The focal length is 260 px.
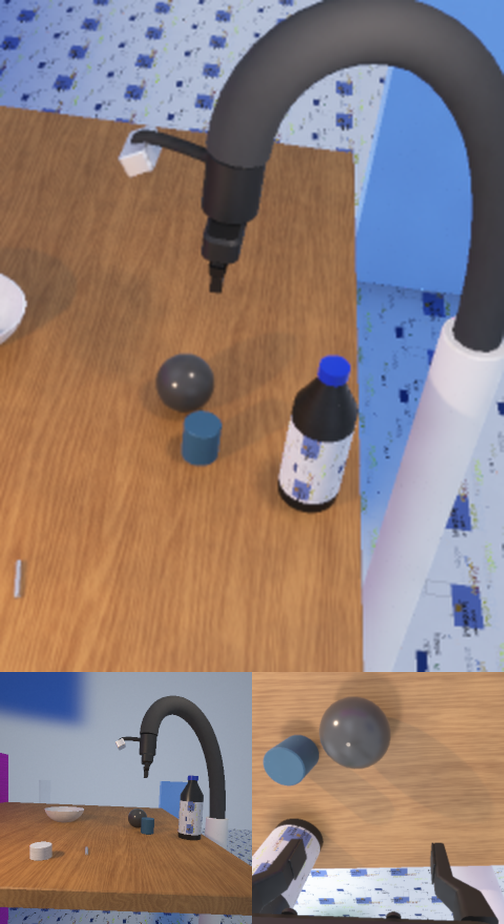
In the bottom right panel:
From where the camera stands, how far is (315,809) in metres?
0.338

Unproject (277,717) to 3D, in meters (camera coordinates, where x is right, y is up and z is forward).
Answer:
(-0.105, 0.085, 0.287)

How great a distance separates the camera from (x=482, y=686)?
0.245m

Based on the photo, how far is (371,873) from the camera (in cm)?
162.0

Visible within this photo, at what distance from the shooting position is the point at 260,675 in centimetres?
26.8

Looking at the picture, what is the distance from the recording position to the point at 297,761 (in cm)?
25.7

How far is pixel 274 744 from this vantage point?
0.302 meters

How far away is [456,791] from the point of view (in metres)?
0.302

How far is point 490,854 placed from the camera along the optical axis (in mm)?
341

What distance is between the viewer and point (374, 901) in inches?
68.44
